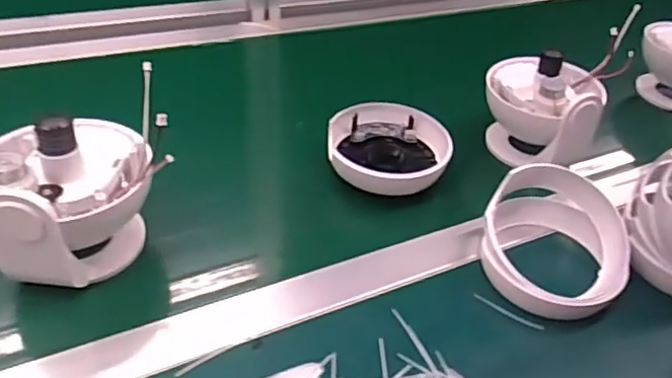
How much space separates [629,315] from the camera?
0.459 meters

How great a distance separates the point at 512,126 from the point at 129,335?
39.4cm

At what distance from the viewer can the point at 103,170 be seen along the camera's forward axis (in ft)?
1.500

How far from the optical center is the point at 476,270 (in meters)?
0.487

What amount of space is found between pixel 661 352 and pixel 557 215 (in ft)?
0.447

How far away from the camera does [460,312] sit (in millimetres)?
461

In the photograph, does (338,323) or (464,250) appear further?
(464,250)

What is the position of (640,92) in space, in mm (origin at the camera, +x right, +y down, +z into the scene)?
(395, -124, 740)

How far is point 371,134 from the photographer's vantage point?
0.594 meters

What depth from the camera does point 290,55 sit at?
2.967 feet

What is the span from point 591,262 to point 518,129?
150 mm

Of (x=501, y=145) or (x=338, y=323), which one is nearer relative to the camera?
(x=338, y=323)

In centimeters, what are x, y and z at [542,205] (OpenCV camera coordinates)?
(18.6, 1.5, 52.6)

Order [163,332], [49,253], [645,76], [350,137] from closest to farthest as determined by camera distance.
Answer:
[49,253] < [163,332] < [350,137] < [645,76]

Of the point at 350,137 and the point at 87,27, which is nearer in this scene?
the point at 350,137

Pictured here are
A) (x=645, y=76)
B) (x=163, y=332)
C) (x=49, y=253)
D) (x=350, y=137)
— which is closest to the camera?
(x=49, y=253)

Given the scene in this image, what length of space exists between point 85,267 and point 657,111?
666mm

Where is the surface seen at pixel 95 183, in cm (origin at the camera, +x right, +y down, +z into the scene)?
(-17.1, -0.5, 44.7)

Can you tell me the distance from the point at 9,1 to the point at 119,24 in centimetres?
57.3

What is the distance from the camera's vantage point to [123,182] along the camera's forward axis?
1.496 feet

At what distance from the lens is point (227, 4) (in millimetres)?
882

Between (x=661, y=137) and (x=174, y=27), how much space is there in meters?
0.662

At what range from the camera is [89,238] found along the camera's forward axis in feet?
1.402
